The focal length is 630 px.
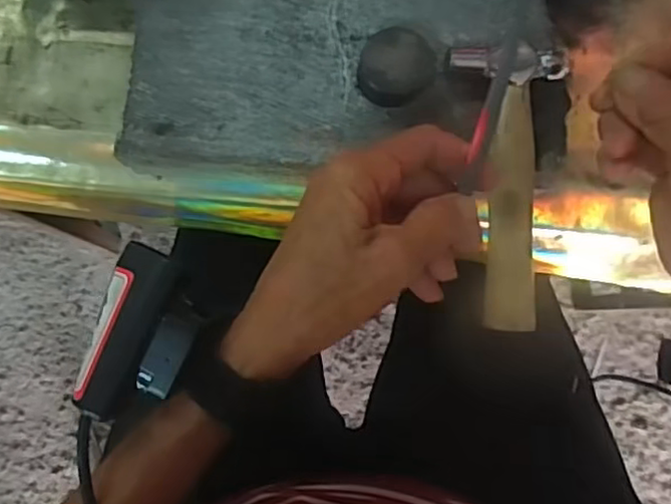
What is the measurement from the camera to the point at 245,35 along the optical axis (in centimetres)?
35.3

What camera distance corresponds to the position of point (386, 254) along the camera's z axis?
0.243 metres

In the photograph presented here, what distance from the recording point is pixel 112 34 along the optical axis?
1.320 ft

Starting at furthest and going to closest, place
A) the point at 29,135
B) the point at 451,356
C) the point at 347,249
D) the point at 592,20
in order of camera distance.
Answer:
the point at 451,356, the point at 592,20, the point at 29,135, the point at 347,249

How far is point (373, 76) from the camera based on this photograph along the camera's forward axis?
0.340 metres

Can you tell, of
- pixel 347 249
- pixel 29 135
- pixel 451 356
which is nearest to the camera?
pixel 347 249

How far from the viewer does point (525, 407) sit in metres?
0.490

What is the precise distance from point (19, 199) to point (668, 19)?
445 millimetres

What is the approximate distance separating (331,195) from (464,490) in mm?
319

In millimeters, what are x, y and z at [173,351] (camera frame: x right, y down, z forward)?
(-63, 38, 234)

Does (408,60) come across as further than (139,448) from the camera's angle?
Yes

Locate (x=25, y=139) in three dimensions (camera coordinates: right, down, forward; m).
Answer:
(-0.209, -0.076, 0.390)

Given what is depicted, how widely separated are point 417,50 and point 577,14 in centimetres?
15.2

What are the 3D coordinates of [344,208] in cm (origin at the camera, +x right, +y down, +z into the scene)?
(0.2, -1.7, 24.9)

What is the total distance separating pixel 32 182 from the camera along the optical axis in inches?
15.81

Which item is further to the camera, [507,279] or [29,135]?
[29,135]

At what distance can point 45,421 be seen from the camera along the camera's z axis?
873 millimetres

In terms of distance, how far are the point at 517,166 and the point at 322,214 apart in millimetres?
140

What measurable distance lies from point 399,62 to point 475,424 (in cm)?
28.6

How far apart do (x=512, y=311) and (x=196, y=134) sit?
0.192 meters

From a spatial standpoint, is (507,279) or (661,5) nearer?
(507,279)

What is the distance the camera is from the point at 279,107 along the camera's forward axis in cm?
35.1

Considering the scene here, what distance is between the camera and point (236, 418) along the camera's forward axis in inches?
16.71
